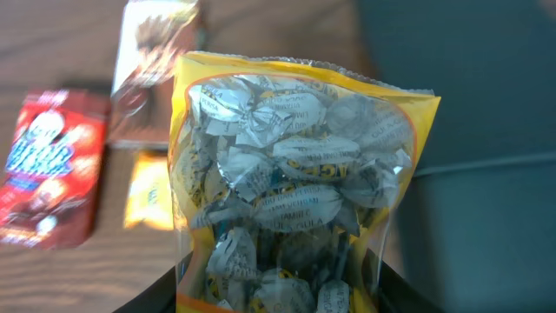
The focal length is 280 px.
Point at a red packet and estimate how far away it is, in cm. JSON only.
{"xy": [53, 164], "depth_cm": 25.0}
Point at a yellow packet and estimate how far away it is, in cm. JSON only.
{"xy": [149, 200], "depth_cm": 25.6}
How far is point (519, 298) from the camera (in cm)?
25.7
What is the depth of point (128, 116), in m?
0.268
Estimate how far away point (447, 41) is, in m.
0.276
